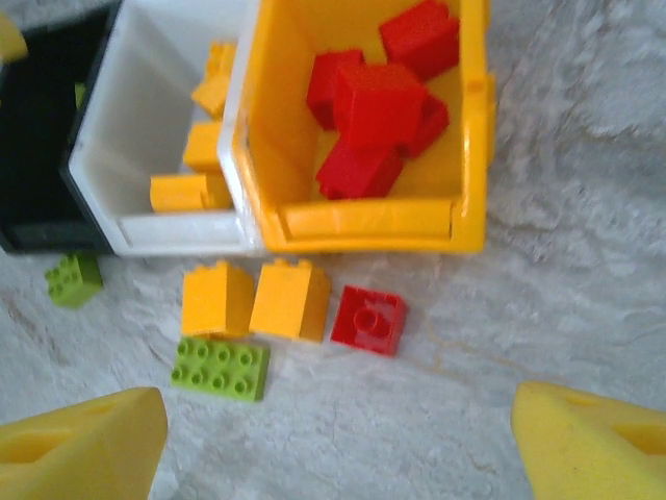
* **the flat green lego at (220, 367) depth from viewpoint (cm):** 24.9
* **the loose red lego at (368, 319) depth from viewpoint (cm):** 21.6
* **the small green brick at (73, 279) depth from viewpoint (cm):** 30.1
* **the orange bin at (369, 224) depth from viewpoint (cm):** 20.9
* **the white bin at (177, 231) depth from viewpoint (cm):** 25.5
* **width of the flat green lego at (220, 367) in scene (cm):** 3.3
